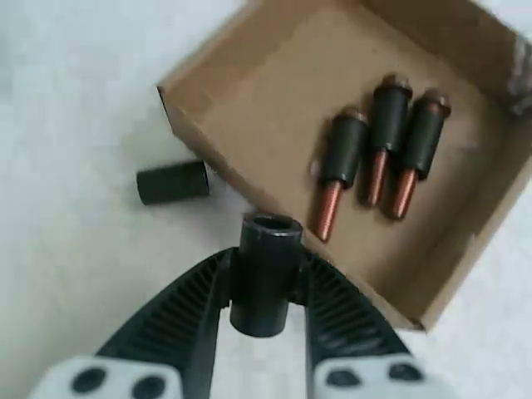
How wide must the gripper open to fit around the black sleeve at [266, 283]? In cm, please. 1.9
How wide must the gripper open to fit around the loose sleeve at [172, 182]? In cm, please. 1.9
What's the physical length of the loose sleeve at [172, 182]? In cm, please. 3.6
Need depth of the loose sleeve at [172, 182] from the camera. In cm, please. 19.4
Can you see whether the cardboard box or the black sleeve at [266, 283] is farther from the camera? cardboard box
